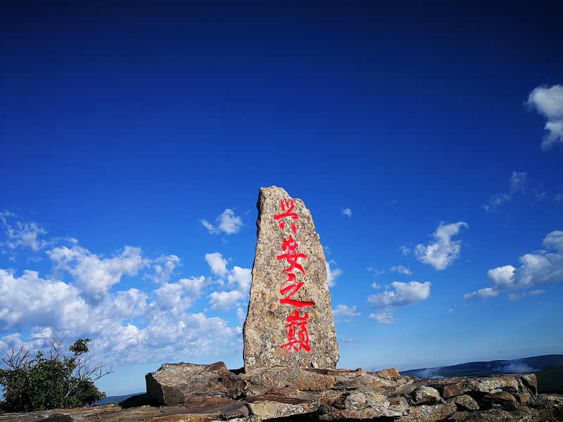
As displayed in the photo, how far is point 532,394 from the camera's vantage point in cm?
756

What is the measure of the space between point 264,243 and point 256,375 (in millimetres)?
3344

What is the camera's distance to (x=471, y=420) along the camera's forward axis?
6.01 meters

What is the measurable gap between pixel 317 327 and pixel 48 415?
614 cm

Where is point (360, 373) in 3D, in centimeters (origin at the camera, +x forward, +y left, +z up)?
(875, -176, -362)

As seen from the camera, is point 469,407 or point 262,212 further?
point 262,212

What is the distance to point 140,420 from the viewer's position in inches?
247

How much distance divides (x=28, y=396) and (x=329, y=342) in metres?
9.11

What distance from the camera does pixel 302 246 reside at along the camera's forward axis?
10.8 metres

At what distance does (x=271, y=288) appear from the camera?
9.98m

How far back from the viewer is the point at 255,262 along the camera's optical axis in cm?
1009

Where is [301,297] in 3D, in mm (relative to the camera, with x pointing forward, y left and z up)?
(10250, -523, -2265)

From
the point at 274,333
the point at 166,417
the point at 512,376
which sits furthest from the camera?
the point at 274,333

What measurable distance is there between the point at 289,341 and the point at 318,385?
191cm

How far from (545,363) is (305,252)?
38991 millimetres

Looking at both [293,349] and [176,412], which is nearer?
[176,412]

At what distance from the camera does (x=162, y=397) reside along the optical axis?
7.74 metres

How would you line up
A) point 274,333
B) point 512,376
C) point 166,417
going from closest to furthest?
point 166,417, point 512,376, point 274,333

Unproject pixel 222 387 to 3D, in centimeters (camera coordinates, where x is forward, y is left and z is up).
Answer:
(804, 120, -360)

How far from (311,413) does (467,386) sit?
3102 mm

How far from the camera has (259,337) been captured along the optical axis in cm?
950

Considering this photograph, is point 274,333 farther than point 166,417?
Yes

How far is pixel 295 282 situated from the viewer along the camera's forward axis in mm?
10281
